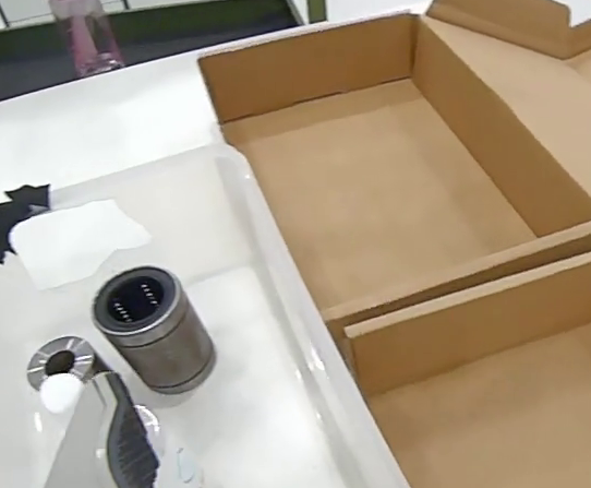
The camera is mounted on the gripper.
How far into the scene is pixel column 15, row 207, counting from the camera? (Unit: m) 0.353
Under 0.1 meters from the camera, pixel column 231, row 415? No.
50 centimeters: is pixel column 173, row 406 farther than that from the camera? No.
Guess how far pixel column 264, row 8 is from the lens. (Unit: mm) 1148
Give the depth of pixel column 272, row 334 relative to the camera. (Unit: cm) 37.8
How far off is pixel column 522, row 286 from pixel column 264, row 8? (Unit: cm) 100.3
